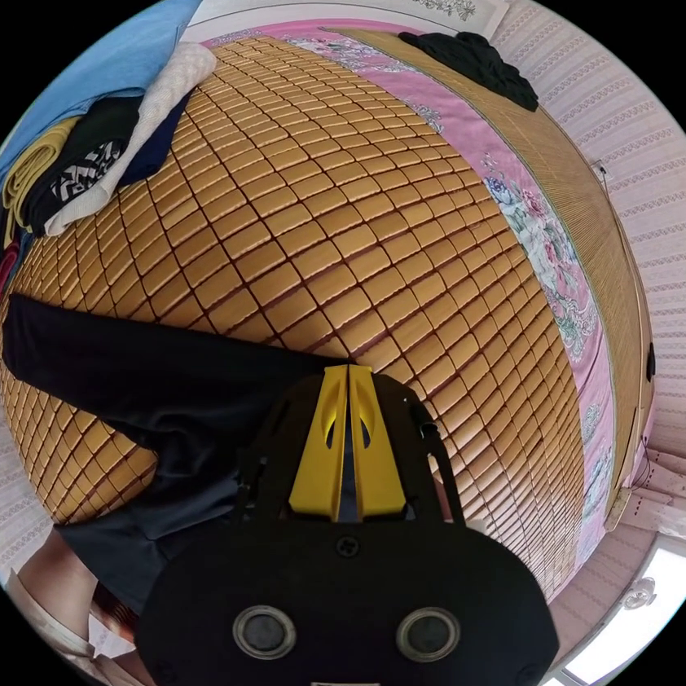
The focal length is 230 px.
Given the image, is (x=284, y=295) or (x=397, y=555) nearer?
(x=397, y=555)

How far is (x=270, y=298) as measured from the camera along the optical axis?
6.41 inches

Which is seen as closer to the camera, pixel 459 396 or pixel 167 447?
pixel 167 447

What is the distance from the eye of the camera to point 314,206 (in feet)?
0.580

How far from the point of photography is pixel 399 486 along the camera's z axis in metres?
0.058

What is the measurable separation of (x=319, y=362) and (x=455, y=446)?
151 millimetres

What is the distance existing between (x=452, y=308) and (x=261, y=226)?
0.178 meters

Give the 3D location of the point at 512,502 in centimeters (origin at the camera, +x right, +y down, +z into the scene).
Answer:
(21.8, 19.8, 19.5)

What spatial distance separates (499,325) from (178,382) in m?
0.296

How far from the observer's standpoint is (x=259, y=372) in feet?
0.504

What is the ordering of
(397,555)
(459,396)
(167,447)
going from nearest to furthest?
(397,555)
(167,447)
(459,396)

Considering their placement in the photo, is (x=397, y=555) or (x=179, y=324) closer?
(x=397, y=555)

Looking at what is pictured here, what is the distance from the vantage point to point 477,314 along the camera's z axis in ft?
0.662

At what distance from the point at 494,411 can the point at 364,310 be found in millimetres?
169

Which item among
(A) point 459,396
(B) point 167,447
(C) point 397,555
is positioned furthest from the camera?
(A) point 459,396

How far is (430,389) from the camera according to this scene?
18.4 centimetres

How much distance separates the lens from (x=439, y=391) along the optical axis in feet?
0.611

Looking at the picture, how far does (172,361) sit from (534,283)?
39.0 cm

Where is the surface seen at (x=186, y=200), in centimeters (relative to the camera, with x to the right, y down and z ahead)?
(-14.0, -13.1, 15.7)

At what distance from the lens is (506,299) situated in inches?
8.49

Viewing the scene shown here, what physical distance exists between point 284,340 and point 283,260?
0.062 meters

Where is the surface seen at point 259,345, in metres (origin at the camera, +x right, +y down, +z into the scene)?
(-0.059, 0.001, 0.157)

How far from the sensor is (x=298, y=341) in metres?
0.165
